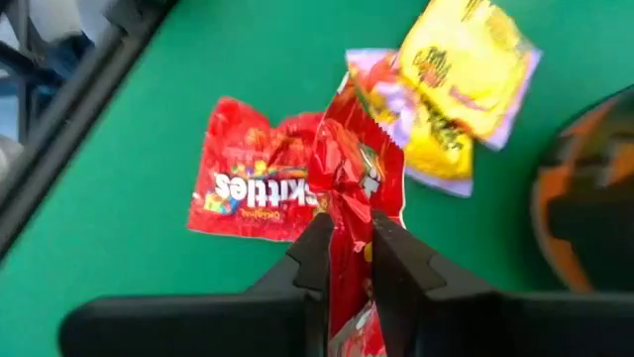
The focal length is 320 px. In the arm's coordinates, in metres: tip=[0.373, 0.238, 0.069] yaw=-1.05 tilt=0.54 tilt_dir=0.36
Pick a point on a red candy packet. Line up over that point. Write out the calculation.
Red candy packet: pixel (354, 178)
Going straight down, the gripper lands at: (347, 231)
Offset right in the picture ≈ 0.000 m
Offset up in the picture ≈ 0.015 m
Picture right, in the arm's axes = (cos(yaw), sin(yaw)) = (cos(-1.05), sin(-1.05)) = (0.498, -0.867)
Picture up, in the arm's axes = (-sin(yaw), cos(yaw)) = (0.867, 0.498)
Move = offset right × picture right + offset up × picture up = 0.000 × (0.498, -0.867) + 0.015 × (0.867, 0.498) = (0.013, 0.007) m
Target = tip + move = (0.373, 0.238) + (0.013, 0.007) = (0.386, 0.245) m
Length of the move = √(0.013² + 0.007²) = 0.015 m
Lined up before moving (within 0.02 m)? 0.015 < 0.02, so yes
